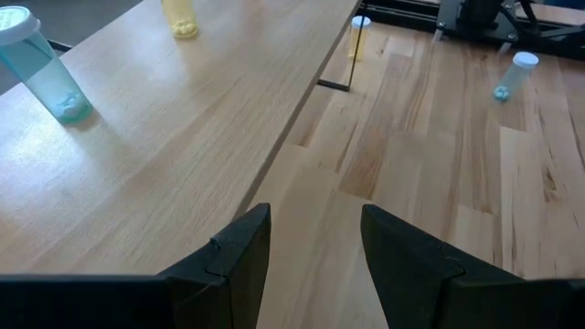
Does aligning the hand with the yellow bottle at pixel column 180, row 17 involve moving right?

No

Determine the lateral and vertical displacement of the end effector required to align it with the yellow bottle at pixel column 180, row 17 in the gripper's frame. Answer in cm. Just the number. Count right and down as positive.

(-10.4, -8.8)

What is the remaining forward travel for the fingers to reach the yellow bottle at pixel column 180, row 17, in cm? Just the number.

17.2

